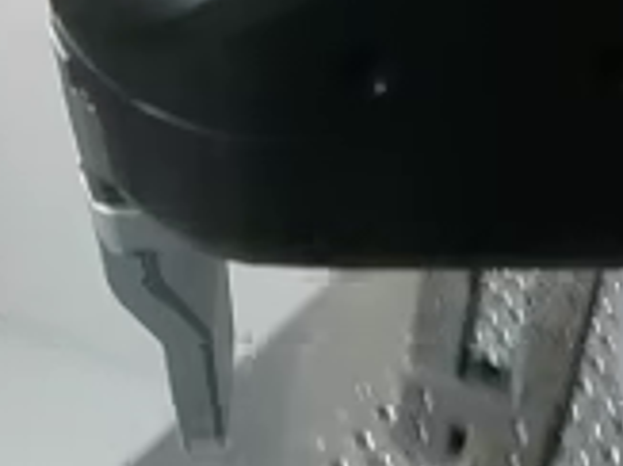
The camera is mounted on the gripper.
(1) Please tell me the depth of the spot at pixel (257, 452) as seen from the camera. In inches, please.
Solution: 15.7
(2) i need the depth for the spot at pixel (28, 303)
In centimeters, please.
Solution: 169.8
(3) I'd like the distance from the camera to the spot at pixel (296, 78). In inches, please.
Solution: 3.2
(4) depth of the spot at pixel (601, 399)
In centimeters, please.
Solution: 44.7
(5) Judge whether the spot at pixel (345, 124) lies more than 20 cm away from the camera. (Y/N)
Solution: N.
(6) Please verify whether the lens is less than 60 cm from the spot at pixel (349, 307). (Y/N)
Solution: Y.
